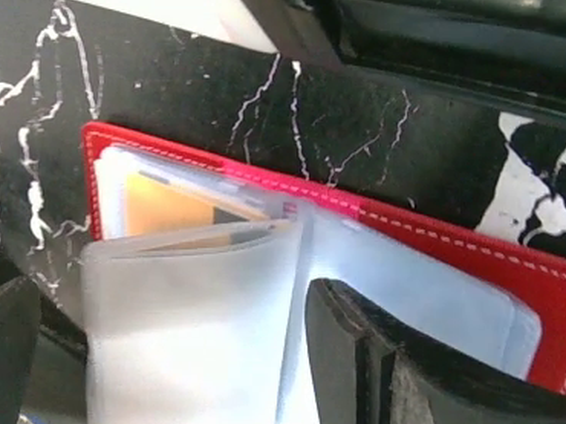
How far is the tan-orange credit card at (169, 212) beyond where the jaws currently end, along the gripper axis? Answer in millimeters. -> Roughly 37 millimeters.
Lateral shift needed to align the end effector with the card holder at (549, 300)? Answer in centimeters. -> Should be 8.4 centimeters to the right.
